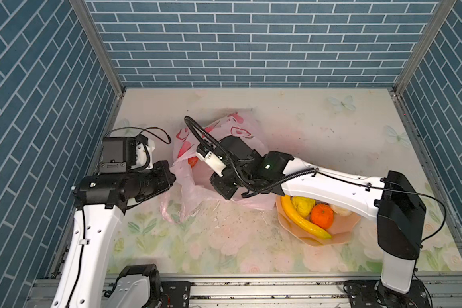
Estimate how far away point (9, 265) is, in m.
0.689
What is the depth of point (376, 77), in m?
1.234
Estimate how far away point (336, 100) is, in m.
1.204
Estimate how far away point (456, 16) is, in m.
0.942
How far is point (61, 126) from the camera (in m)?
0.893
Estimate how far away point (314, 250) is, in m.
0.827
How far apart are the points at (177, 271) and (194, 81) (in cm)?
73.1
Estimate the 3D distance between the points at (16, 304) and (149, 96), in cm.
76.0
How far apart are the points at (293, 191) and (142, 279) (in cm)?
38.1
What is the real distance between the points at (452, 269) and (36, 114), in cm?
120.0
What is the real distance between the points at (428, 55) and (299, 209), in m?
0.761
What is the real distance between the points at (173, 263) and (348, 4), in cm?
96.7
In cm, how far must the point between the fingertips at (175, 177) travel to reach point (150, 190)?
12.4
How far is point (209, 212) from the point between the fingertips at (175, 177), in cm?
20.5
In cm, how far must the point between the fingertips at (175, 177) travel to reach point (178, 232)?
20.8
